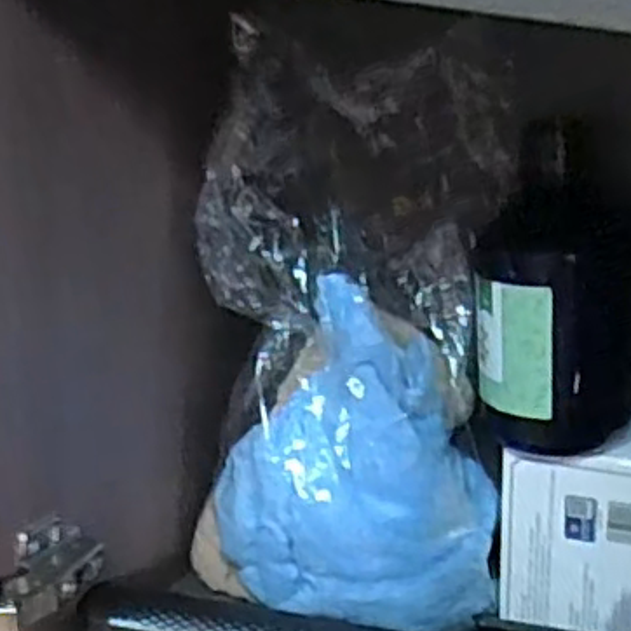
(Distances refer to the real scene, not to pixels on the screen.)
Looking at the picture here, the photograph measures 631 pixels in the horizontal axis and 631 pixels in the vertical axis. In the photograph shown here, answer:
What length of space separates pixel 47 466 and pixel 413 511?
0.17m

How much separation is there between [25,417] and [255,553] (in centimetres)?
15.2

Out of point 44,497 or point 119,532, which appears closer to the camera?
point 44,497

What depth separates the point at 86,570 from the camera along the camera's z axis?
46.2 cm

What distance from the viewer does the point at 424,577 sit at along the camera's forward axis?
19.46 inches

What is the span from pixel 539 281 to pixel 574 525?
5.13 inches

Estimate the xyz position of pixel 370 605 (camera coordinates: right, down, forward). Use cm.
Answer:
(2.8, 14.7, 49.9)

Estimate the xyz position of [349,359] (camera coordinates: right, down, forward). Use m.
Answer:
(0.016, 0.021, 0.477)

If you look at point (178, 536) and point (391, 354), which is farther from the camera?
point (178, 536)

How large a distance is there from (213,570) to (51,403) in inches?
6.89

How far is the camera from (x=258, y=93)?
465 mm

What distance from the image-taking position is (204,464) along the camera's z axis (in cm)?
58.1

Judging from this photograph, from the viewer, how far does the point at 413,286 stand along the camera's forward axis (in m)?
0.48

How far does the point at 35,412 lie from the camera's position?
438mm

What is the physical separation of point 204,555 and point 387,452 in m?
0.16

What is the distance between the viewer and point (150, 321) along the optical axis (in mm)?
513

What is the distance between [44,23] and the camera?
389 mm

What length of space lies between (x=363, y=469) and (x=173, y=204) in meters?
0.16

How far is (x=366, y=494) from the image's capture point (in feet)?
1.58

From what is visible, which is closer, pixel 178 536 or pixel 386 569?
pixel 386 569

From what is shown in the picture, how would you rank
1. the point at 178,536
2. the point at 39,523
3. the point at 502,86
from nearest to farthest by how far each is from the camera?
1. the point at 39,523
2. the point at 502,86
3. the point at 178,536

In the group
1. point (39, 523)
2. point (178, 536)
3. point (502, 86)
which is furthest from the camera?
point (178, 536)

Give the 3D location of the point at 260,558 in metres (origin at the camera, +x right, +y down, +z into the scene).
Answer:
(-0.029, 0.127, 0.516)
